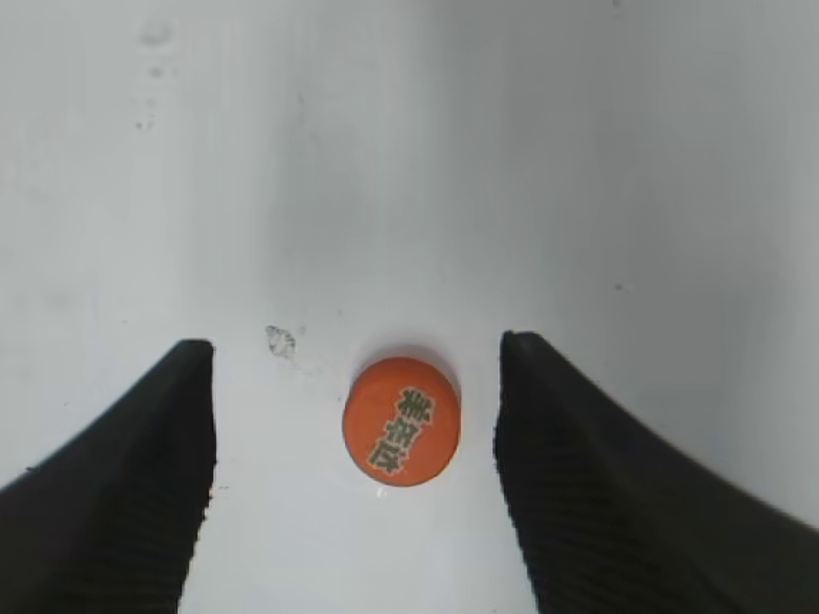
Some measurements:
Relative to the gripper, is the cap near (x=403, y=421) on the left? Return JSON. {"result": false}
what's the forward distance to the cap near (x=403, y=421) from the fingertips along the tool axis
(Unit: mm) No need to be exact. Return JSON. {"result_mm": 33}
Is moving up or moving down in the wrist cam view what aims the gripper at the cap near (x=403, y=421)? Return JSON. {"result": "down"}
